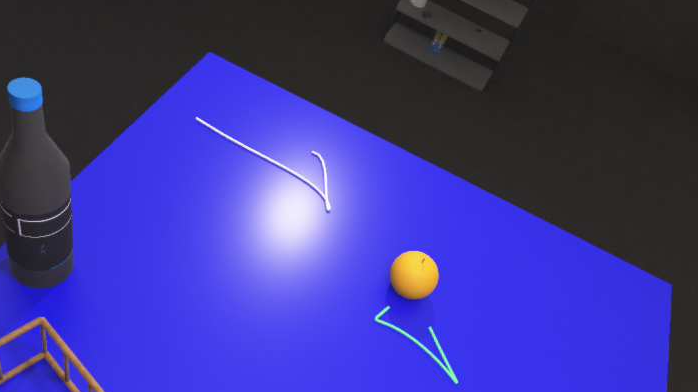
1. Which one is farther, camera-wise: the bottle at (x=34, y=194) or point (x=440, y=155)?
I think point (x=440, y=155).
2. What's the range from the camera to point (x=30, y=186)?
It's about 69.9 cm away.
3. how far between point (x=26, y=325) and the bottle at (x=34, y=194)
14.2 cm
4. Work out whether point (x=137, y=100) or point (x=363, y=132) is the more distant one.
It would be point (x=137, y=100).
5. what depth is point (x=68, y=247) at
81.6 cm, roughly.
